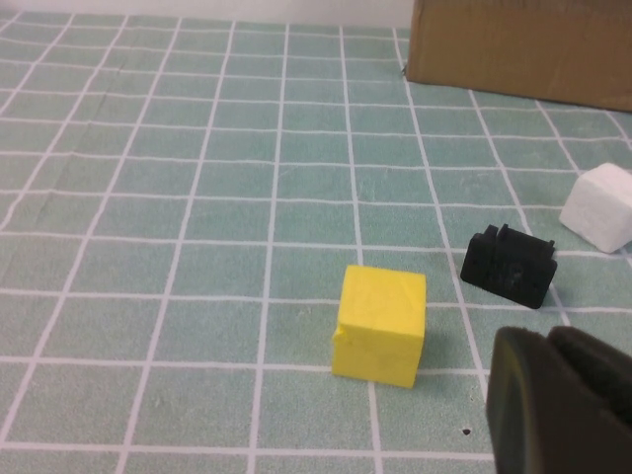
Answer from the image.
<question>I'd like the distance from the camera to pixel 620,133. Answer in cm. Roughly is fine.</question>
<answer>Maybe 43 cm.</answer>
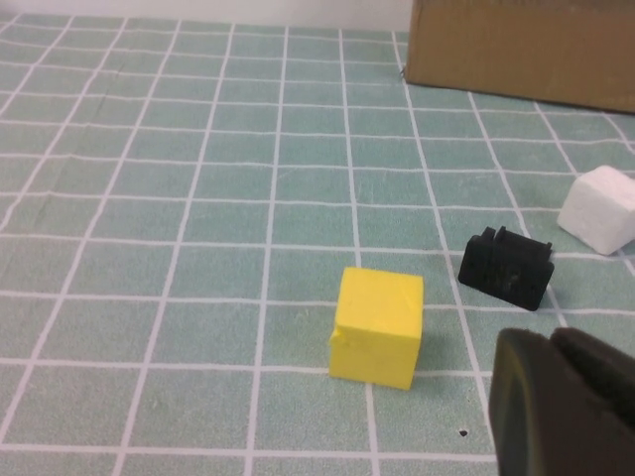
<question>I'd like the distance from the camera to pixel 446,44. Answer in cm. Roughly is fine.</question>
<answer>Maybe 45 cm.</answer>
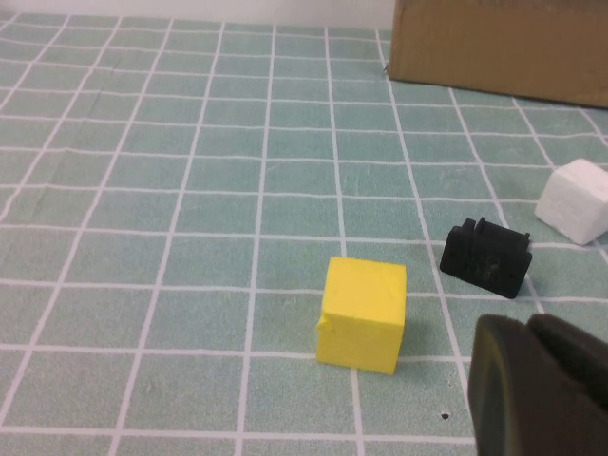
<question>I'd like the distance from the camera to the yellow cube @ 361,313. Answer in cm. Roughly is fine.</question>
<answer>Maybe 24 cm.</answer>
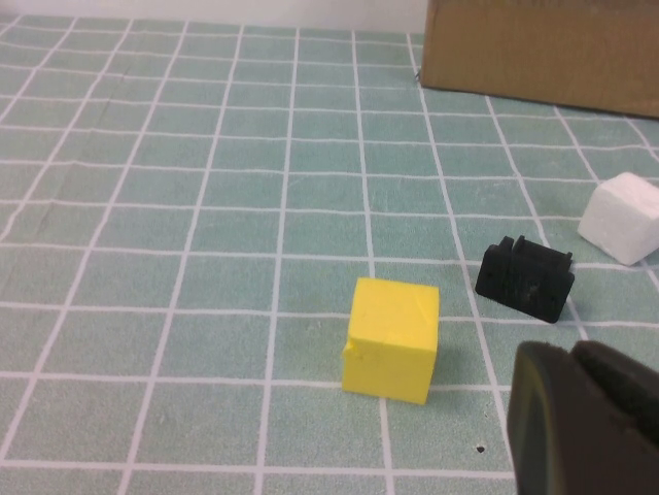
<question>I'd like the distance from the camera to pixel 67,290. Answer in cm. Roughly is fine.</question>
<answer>Maybe 30 cm.</answer>
